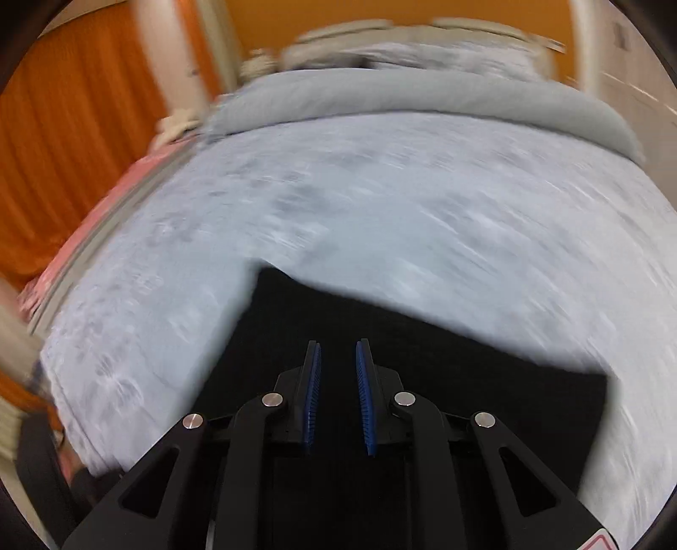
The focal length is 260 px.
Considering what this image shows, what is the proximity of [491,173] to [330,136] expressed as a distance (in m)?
0.420

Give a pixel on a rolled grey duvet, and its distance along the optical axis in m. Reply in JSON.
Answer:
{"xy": [423, 97], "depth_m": 0.643}

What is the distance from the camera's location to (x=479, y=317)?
0.695 ft

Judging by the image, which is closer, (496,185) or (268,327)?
(268,327)

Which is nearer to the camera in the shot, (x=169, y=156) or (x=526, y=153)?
(x=526, y=153)

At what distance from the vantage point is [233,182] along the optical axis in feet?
1.754

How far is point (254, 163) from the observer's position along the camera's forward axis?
59.1 centimetres

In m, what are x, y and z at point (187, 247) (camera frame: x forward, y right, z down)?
(0.396, -0.266, -0.065)

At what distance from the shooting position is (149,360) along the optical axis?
0.254 m

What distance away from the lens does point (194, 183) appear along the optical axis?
0.626 meters

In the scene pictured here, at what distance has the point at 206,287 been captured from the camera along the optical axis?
0.315 metres

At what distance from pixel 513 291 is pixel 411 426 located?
8.67 inches

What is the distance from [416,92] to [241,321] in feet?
2.723

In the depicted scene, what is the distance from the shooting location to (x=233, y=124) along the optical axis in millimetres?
920

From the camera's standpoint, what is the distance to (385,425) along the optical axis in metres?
0.066

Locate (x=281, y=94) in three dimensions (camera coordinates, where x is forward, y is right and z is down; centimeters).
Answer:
(82.3, -23.6, -75.6)

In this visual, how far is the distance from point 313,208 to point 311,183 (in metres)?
0.086

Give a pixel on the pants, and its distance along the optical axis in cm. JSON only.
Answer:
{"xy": [487, 381], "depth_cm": 17.1}

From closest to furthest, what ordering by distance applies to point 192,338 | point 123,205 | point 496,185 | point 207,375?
1. point 207,375
2. point 192,338
3. point 496,185
4. point 123,205
